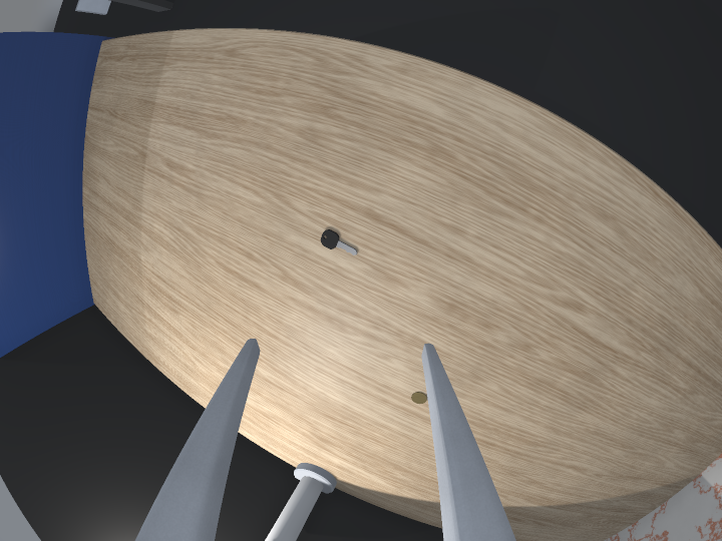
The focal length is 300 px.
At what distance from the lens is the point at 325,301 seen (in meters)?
0.361

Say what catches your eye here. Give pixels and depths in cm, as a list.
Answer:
- coin [419, 398]: 36.5 cm
- key [335, 241]: 32.7 cm

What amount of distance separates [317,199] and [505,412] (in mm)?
352

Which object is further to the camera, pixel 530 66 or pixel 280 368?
pixel 530 66

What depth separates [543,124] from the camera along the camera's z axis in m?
0.222

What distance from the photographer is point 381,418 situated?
0.401m

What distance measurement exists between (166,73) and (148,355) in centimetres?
61.9

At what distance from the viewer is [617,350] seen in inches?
10.18

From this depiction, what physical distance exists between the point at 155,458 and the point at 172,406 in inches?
5.52

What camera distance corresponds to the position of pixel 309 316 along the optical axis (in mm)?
377

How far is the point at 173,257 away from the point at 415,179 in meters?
0.400

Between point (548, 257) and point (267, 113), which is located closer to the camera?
point (548, 257)

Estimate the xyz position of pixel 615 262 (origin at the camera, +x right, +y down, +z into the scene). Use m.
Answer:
(0.262, -0.008, 0.235)

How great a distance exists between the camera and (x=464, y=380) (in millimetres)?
337

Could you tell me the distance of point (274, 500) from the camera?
1.509 feet

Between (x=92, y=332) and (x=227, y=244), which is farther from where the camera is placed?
(x=92, y=332)

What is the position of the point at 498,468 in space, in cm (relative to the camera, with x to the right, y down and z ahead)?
(21.6, 31.1, 37.1)

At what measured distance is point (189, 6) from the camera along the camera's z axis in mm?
903
